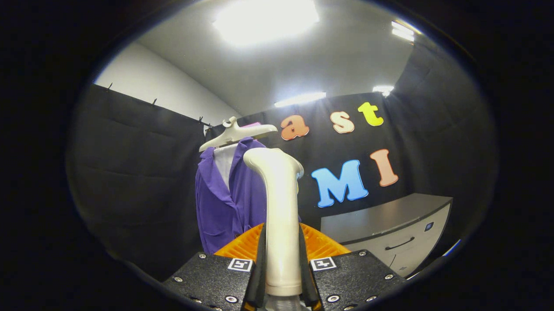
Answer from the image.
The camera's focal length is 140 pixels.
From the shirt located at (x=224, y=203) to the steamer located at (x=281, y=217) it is 38.3 centimetres.
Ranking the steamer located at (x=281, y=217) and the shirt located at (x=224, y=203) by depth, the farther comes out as the shirt.
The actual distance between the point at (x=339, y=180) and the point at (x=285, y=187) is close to 85.2 centimetres.
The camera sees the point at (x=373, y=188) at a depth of 76.2 centimetres.
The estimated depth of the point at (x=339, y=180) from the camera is 87.1 centimetres.
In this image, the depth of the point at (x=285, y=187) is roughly 13.7 centimetres.
